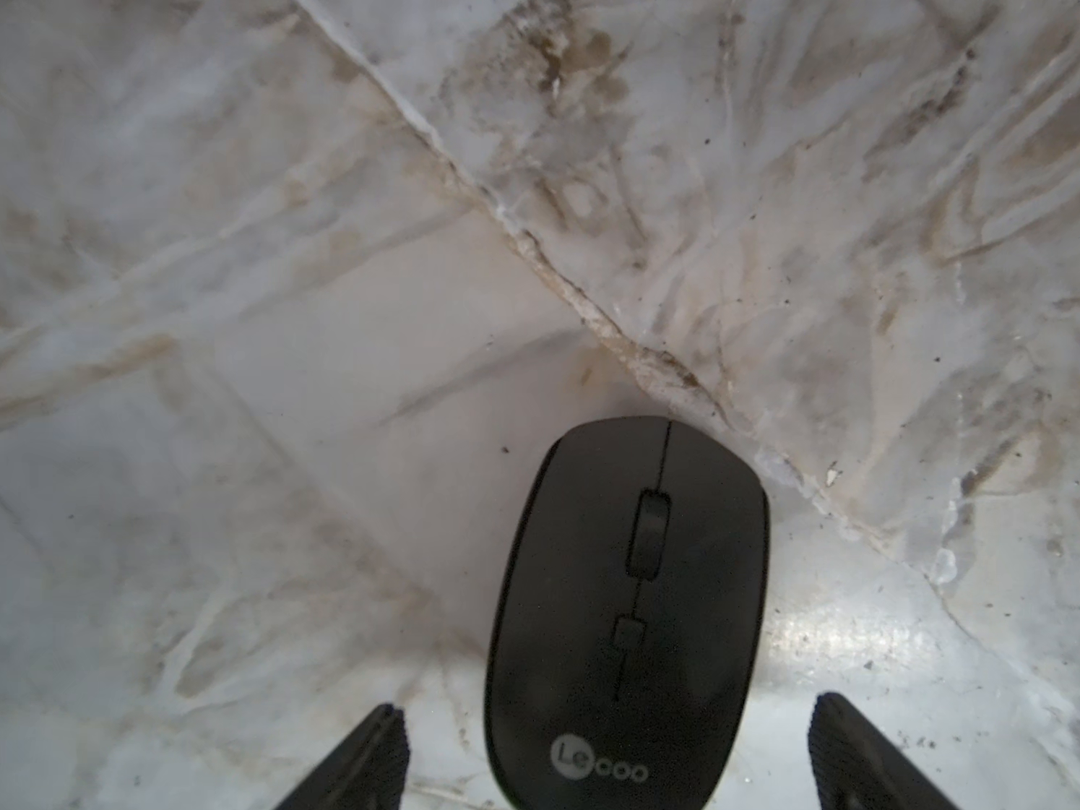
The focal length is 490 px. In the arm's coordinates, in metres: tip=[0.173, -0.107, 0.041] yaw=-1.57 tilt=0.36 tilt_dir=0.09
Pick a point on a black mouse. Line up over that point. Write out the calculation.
Black mouse: at (629, 609)
Where the gripper would land: (600, 713)
Offset right in the image ≈ 0.006 m
Offset up in the image ≈ 0.019 m
Image right, in the arm's axes = (cos(yaw), sin(yaw)) = (cos(-1.57), sin(-1.57)) = (0.001, -1.000)
Image up, in the arm's axes = (-sin(yaw), cos(yaw)) = (1.000, 0.001)
Move = offset right · image right + offset up · image up = 0.006 · (0.001, -1.000) + 0.019 · (1.000, 0.001) = (0.019, -0.006) m
Target = tip + move = (0.173, -0.107) + (0.019, -0.006) = (0.192, -0.113) m
Distance to move = √(0.019² + (-0.006)²) = 0.01992 m
Lined up to begin with (within 0.02 m)? 0.01992 < 0.02, so yes
